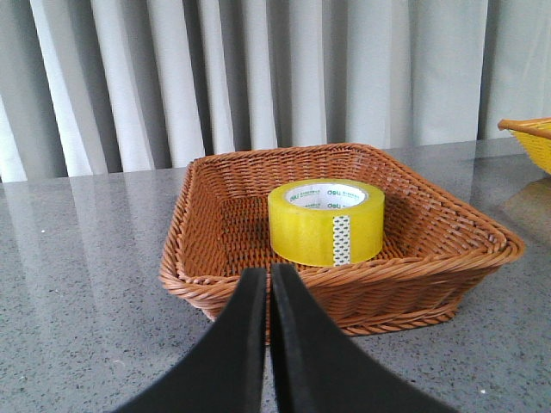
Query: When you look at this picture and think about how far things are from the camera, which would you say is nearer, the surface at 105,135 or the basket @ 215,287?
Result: the basket @ 215,287
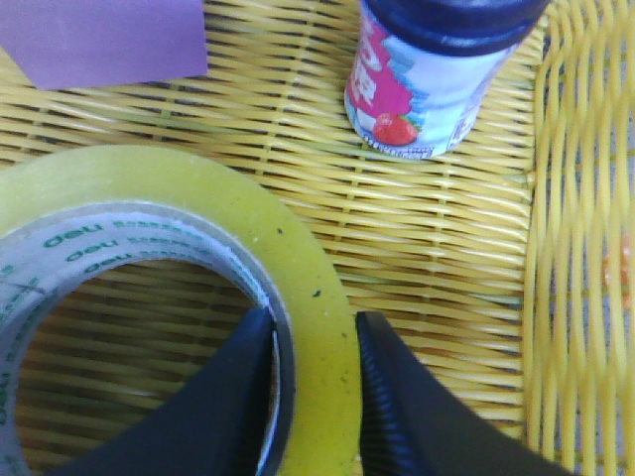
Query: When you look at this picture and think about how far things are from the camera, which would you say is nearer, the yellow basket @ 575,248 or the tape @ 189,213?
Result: the tape
